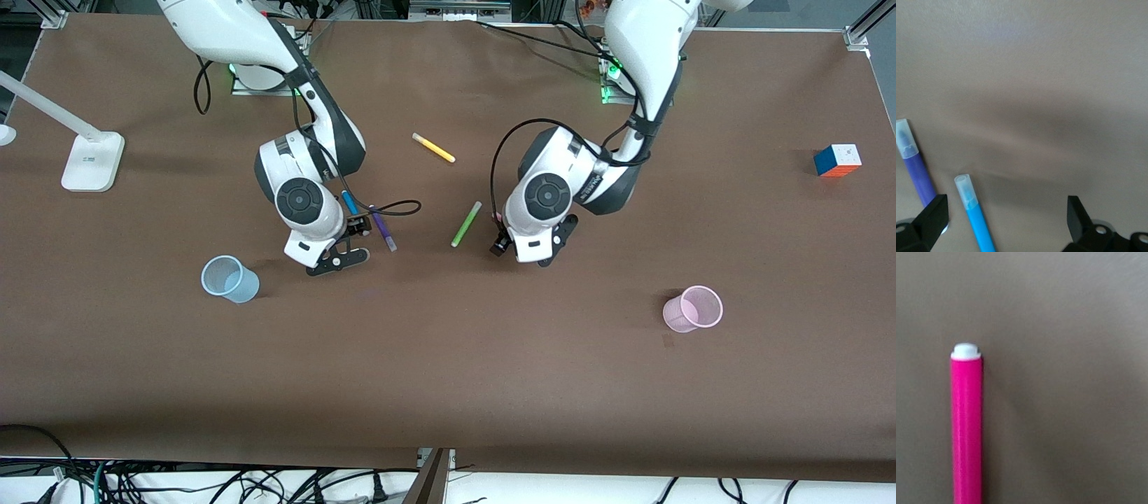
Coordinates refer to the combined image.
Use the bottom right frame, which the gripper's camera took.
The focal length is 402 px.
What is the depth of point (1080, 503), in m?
0.223
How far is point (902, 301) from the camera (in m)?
0.210
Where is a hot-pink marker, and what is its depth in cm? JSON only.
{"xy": [965, 448], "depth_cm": 21.4}
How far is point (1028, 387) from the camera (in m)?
0.211
